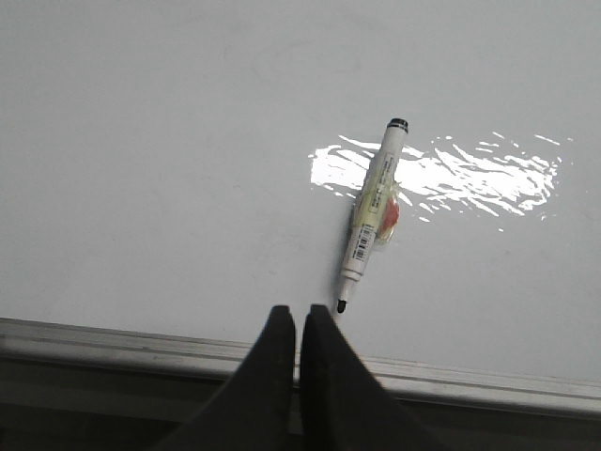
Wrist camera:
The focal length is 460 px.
Of the surface at (520, 256) and the surface at (408, 68), nearest the camera position is the surface at (520, 256).
The z-distance from the camera to the surface at (57, 31) is 13.7 inches.
Looking through the camera, the surface at (13, 68) is about 13.1 inches away.
The surface at (342, 142) appears at a camera distance of 13.3 inches.
The direct distance between the surface at (57, 31) and the surface at (342, 142) works out to 8.9 inches.
Judging by eye, the surface at (25, 123) is 12.5 inches from the camera.
